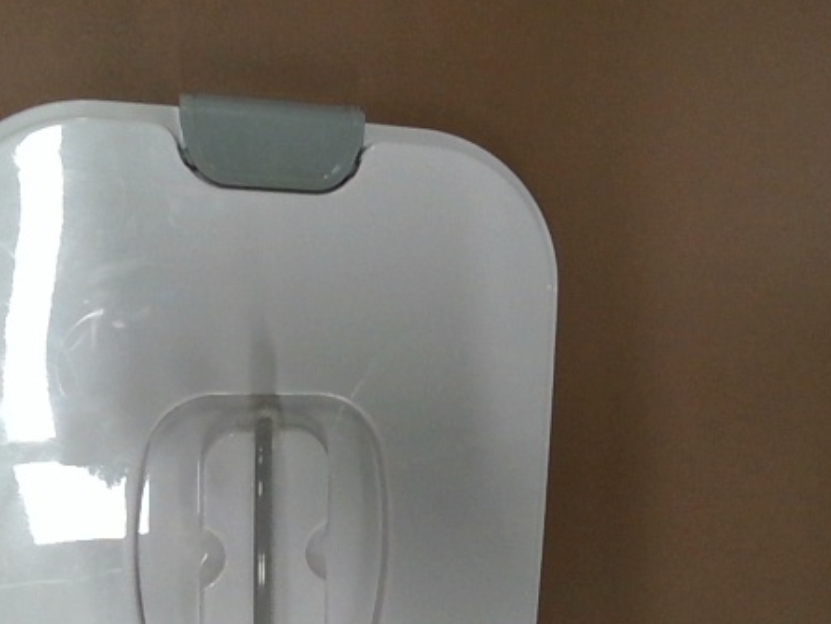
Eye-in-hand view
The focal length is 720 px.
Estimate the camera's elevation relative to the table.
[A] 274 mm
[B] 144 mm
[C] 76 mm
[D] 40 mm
A
